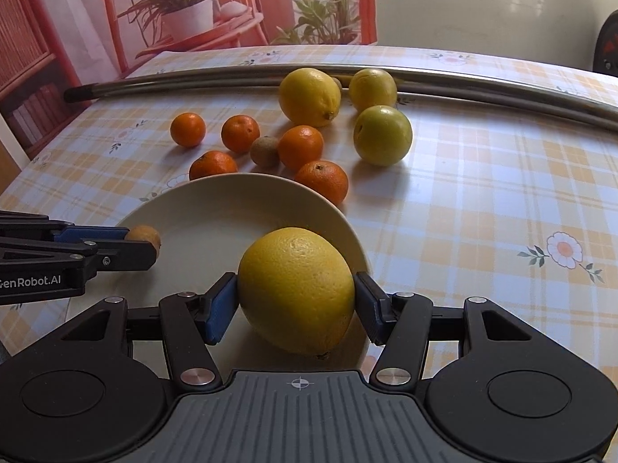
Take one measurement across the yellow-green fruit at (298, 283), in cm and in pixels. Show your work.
True size ~ 4.8 cm
Endpoints: (272, 343), (320, 236)
Apparent size = sqrt((320 - 272)**2 + (343 - 236)**2) = 117 px
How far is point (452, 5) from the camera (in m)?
1.049
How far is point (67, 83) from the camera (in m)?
0.597
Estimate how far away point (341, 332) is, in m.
0.121
